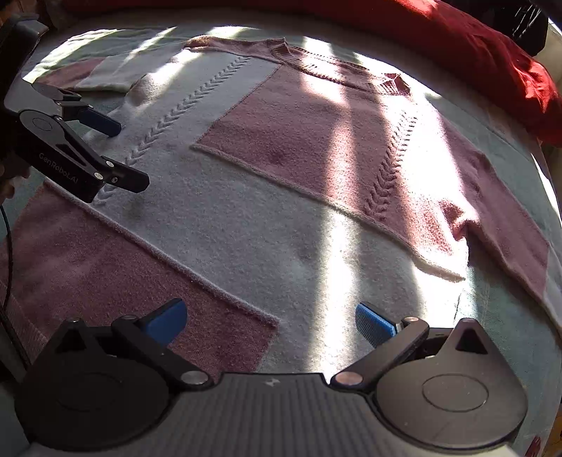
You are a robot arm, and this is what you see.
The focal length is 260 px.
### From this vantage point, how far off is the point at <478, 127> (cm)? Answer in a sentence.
The point at <478, 127> appears at a camera distance of 32.2 cm.

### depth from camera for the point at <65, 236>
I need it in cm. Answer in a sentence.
Relative to the camera, the point at <65, 236> sits at a depth of 19.0 cm.

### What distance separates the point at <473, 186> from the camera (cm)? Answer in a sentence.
In camera coordinates, the point at <473, 186> has a depth of 24.1 cm.

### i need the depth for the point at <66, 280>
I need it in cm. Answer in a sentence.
The image puts the point at <66, 280> at a depth of 17.3 cm.

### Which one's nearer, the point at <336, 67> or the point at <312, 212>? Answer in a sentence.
Comparing the point at <336, 67> and the point at <312, 212>, the smaller distance from the camera belongs to the point at <312, 212>.

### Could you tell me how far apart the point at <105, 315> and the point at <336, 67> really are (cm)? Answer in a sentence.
A string stretched from the point at <105, 315> to the point at <336, 67> would measure 40.9 cm.

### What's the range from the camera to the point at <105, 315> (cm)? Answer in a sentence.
Seen from the camera, the point at <105, 315> lies at a depth of 16.6 cm.

